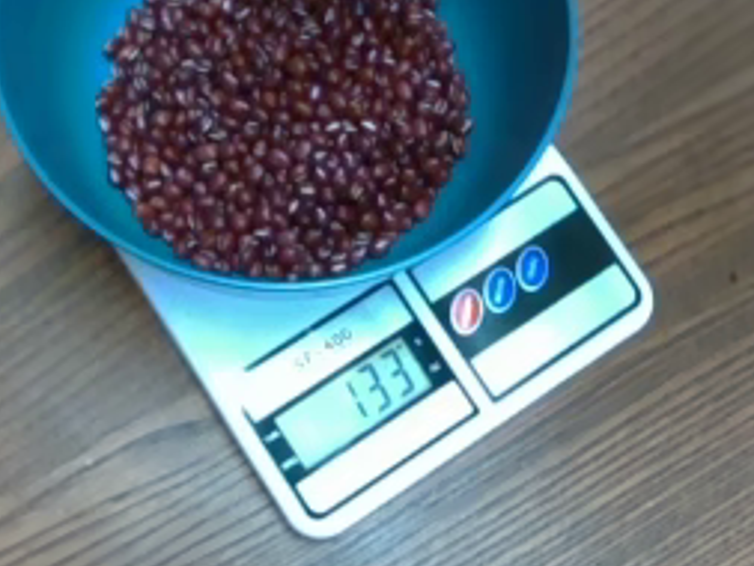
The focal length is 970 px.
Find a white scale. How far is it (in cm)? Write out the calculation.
Location: (368, 376)
Edges: (215, 406), (576, 180)
Span in the image = √((576 - 215)² + (406 - 180)²) = 426 px
Physical span ≈ 15.2 cm
Distance from the camera = focal length × physical span / span in the image = 970 × 15.2 / 426 = 34.6 cm
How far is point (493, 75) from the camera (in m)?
0.32
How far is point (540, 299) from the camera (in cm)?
34.0
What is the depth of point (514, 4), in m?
0.31
